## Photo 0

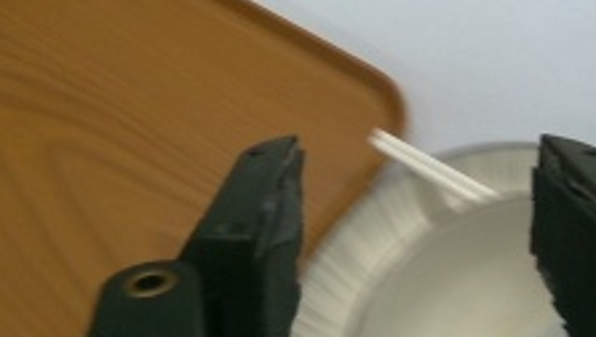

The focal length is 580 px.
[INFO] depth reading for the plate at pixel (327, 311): 21.4 centimeters
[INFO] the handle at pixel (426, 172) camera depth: 22.8 centimeters
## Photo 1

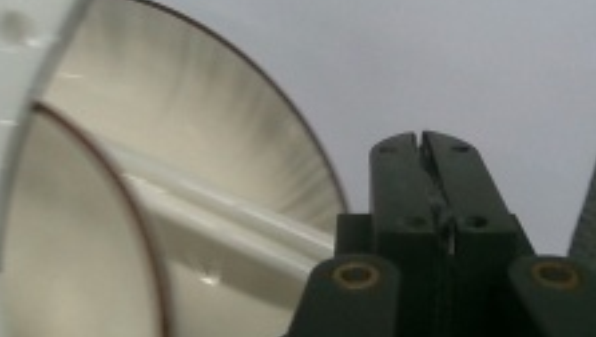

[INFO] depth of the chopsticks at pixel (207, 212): 17.2 centimeters
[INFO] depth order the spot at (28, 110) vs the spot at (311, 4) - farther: the spot at (311, 4)
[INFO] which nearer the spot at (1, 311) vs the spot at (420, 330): the spot at (420, 330)
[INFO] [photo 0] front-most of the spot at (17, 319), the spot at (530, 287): the spot at (530, 287)
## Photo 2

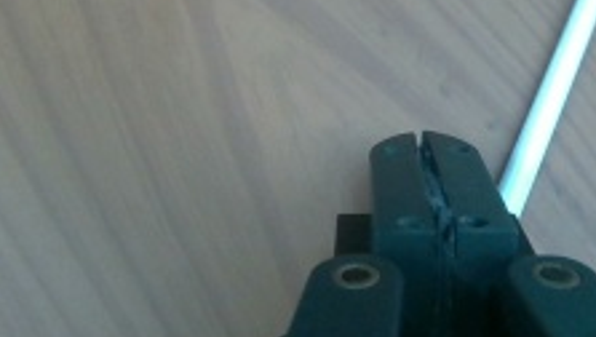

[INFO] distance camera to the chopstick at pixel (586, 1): 11.4 centimeters
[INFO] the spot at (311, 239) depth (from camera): 11.3 centimeters
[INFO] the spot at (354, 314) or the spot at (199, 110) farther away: the spot at (199, 110)
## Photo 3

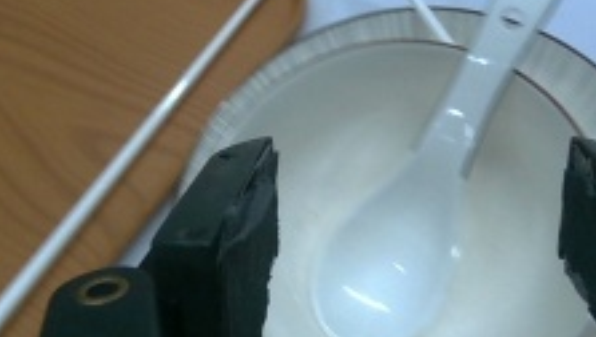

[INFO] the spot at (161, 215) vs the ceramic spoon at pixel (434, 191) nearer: the ceramic spoon at pixel (434, 191)
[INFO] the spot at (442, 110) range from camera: 17.4 centimeters
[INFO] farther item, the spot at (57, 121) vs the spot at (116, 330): the spot at (57, 121)
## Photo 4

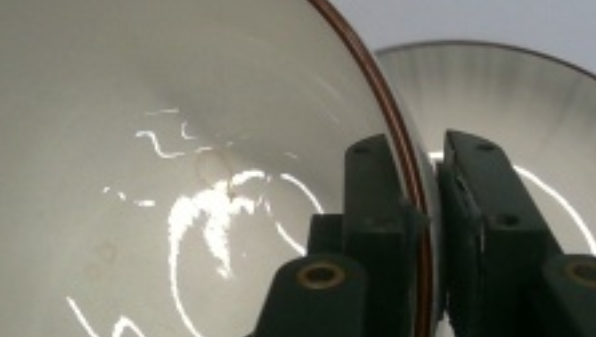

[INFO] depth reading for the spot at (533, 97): 20.0 centimeters
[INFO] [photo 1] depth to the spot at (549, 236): 18.3 centimeters
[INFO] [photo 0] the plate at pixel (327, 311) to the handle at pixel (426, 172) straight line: 6.6 centimeters
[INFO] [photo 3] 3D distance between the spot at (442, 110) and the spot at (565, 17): 12.4 centimeters
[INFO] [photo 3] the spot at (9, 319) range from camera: 24.6 centimeters
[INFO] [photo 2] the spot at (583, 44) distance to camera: 11.3 centimeters
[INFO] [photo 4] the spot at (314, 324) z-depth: 6.2 centimeters
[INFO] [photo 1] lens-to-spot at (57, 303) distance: 15.6 centimeters
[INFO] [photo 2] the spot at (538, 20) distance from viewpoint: 11.4 centimeters
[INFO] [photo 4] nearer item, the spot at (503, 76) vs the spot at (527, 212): the spot at (527, 212)
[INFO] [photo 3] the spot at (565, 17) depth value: 25.4 centimeters
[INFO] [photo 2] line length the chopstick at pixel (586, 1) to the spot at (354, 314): 9.0 centimeters
